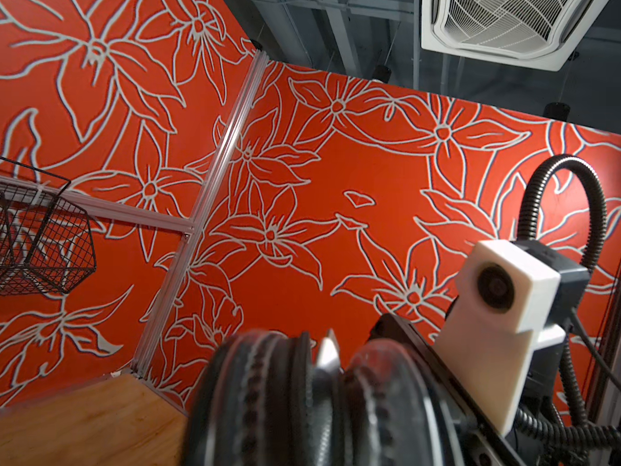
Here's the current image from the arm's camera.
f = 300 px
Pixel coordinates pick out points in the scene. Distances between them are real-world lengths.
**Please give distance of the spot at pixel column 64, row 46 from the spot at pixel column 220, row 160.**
45.2 centimeters

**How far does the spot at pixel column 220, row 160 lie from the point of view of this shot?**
92.8 centimeters

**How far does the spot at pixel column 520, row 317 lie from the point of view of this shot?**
12.9 centimeters

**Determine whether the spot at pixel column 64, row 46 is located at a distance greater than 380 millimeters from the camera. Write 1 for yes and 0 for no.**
1

